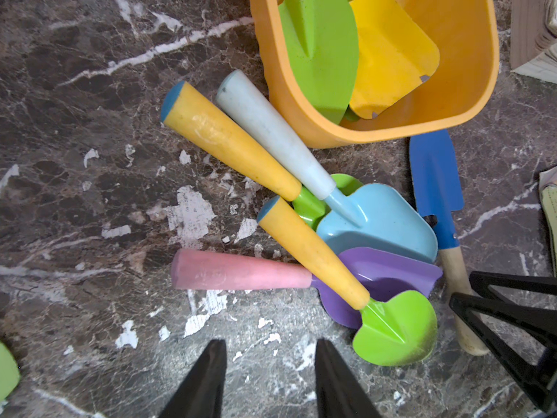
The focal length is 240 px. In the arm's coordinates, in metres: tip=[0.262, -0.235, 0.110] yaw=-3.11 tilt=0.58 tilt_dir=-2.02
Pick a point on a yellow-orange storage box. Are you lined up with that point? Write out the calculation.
Yellow-orange storage box: at (464, 75)
Where the gripper would land: (234, 289)
Offset right in the picture ≈ 0.164 m
Offset up in the picture ≈ 0.151 m
Picture right, in the arm's axes = (cos(yaw), sin(yaw)) = (cos(-3.11), sin(-3.11)) = (-1.000, -0.032)
Picture up, in the arm's axes = (-sin(yaw), cos(yaw)) = (0.032, -1.000)
Move = offset right × picture right + offset up × picture up = 0.164 × (-1.000, -0.032) + 0.151 × (0.032, -1.000) = (-0.159, -0.156) m
New position = tip + move = (0.262, -0.235) + (-0.159, -0.156) = (0.103, -0.391) m
Distance to move = √((-0.159)² + (-0.156)²) = 0.223 m
Lined up (within 0.02 m)? 0.223 ≥ 0.02, so no
